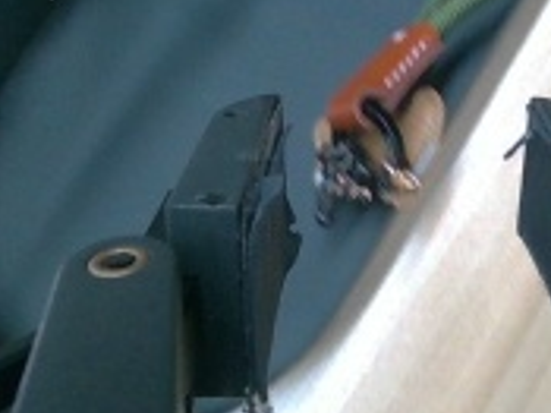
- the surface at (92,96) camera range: 25.4 cm.
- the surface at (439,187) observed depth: 22.4 cm.
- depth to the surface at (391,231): 22.6 cm.
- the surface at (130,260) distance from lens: 8.1 cm.
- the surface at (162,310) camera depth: 7.1 cm.
